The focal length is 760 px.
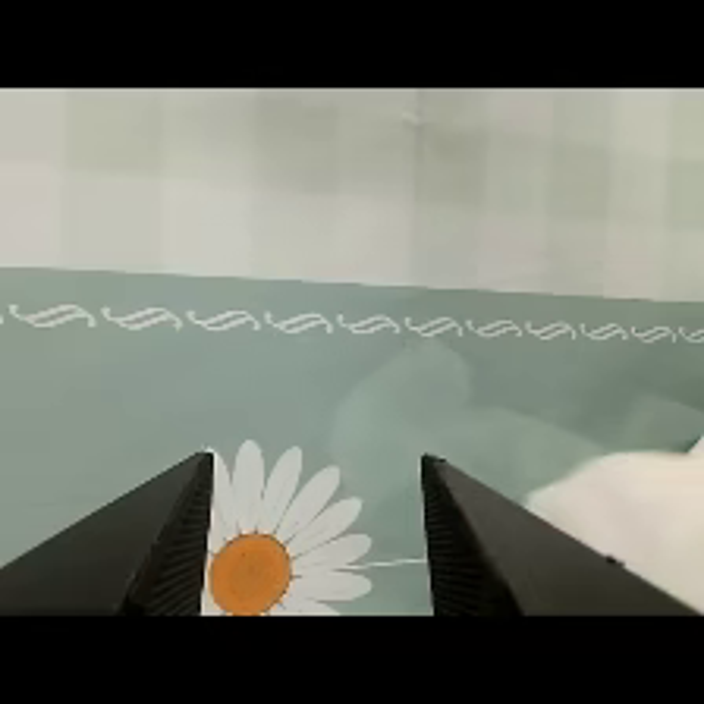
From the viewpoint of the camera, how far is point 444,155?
1.171 ft

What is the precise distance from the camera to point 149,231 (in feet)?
1.010

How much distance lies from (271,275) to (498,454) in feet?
0.482

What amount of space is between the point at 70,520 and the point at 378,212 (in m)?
0.188

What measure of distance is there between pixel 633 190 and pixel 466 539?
0.361 m

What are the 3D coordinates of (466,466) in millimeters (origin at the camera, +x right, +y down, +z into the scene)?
(68, 51, 372)

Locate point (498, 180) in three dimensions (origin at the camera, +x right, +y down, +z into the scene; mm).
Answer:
(83, -90, 369)

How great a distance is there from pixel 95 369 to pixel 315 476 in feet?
0.351

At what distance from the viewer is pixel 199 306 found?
1.042 feet

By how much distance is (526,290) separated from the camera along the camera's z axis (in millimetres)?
380

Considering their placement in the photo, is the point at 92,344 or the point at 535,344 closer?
the point at 92,344

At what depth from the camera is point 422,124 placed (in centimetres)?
35.2

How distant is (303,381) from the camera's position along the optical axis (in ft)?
1.105

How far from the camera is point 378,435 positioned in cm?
35.2

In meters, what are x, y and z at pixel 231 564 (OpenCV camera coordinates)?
(-0.042, 0.087, 0.327)

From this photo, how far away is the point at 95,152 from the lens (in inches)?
11.74

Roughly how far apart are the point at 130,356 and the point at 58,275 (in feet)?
0.139

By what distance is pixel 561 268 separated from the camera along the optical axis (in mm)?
387

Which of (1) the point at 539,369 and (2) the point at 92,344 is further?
(1) the point at 539,369

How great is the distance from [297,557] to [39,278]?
0.162m
